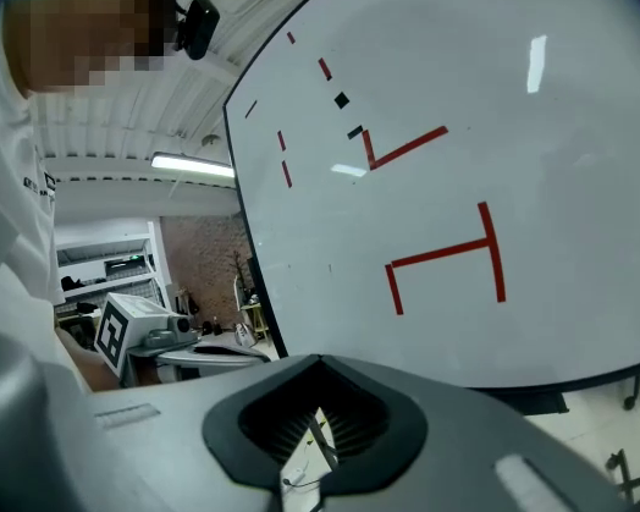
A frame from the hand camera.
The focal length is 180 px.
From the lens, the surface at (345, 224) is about 301 mm away.
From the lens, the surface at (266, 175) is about 416 mm away.
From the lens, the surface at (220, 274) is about 3564 mm away.
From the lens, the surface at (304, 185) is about 344 mm away.
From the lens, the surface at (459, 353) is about 206 mm away.
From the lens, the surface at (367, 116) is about 238 mm away.
